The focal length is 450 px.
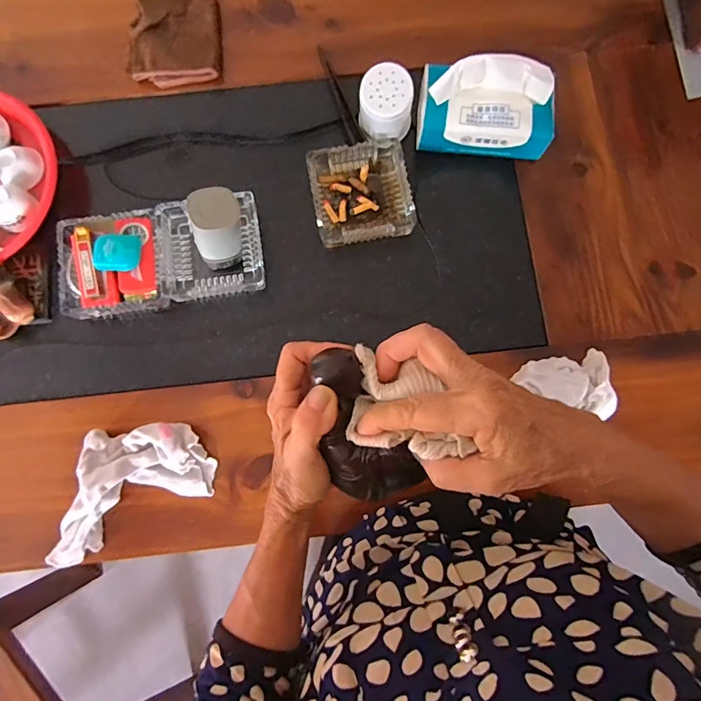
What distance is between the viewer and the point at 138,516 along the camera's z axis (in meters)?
0.520

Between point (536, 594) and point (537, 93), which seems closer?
point (536, 594)

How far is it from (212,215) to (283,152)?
0.178m

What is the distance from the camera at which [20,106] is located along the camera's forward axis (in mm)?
568

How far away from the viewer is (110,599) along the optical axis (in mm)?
1175

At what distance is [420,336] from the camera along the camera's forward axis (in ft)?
0.883

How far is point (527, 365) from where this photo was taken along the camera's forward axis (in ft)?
1.766

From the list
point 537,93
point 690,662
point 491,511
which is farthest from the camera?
point 537,93

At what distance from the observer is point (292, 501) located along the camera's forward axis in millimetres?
310

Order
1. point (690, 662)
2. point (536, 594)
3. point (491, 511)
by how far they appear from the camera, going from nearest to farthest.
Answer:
point (690, 662)
point (536, 594)
point (491, 511)

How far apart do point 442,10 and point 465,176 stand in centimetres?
25.6

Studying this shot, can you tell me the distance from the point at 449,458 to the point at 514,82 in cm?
46.9

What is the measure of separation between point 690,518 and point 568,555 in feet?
0.238

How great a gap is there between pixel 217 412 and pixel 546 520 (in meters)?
0.368

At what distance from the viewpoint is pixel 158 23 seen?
594mm

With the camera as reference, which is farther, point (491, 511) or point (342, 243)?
point (342, 243)

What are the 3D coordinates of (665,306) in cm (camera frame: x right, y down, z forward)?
(39.0, -5.4, 55.3)

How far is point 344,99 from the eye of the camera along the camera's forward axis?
586 mm

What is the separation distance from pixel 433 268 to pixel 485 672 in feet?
1.431

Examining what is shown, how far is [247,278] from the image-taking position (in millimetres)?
562

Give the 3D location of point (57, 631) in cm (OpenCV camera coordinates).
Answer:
(-75.4, 72.2, 115.0)

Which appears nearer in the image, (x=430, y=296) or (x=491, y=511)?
(x=491, y=511)

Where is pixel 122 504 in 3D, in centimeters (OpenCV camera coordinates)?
(-26.5, 17.8, 51.9)
